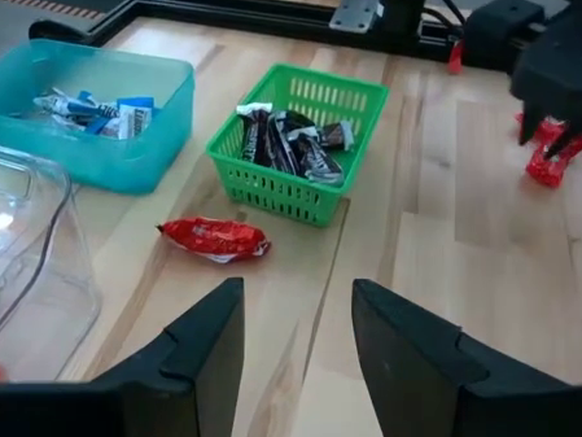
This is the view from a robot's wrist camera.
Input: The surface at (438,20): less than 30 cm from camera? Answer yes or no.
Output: No.
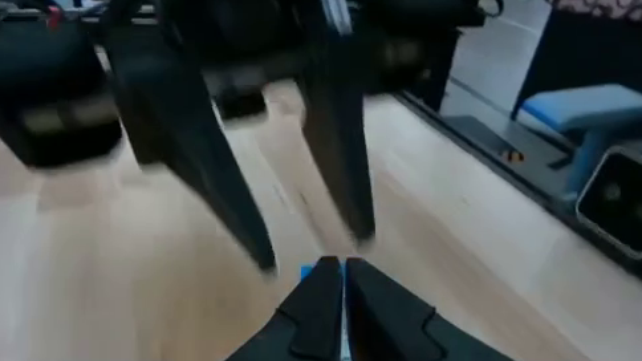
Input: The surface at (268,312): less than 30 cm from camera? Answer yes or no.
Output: Yes.
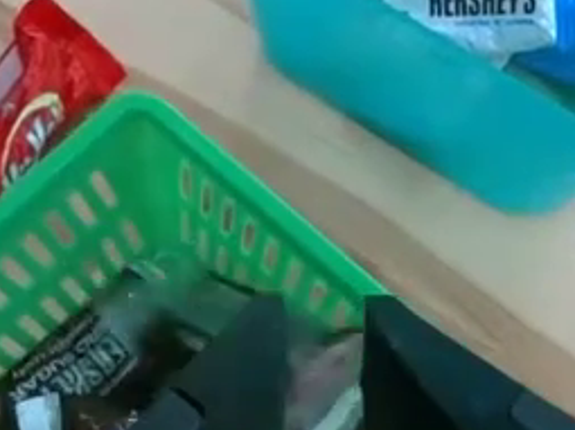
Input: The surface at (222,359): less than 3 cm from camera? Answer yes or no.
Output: No.
